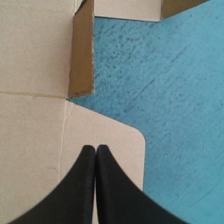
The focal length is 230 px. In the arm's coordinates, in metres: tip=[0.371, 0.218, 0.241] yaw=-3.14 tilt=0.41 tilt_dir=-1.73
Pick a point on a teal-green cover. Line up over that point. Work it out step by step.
Teal-green cover: pixel (167, 93)
Spot straight below the gripper: (83, 133)
Error right in the picture ≈ 0.099 m
Error up in the picture ≈ 0.050 m
Picture right, in the arm's axes = (cos(yaw), sin(yaw)) = (cos(-3.14), sin(-3.14)) = (-1.000, -0.002)
Picture up, in the arm's axes = (-sin(yaw), cos(yaw)) = (0.002, -1.000)
Move = error right × picture right + error up × picture up = 0.099 × (-1.000, -0.002) + 0.050 × (0.002, -1.000) = (-0.099, -0.050) m
Target = tip + move = (0.371, 0.218) + (-0.099, -0.050) = (0.272, 0.168) m
Distance to move = √((-0.099)² + (-0.050)²) = 0.111 m
Lined up before moving (within 0.02 m)? 0.111 ≥ 0.02, so no
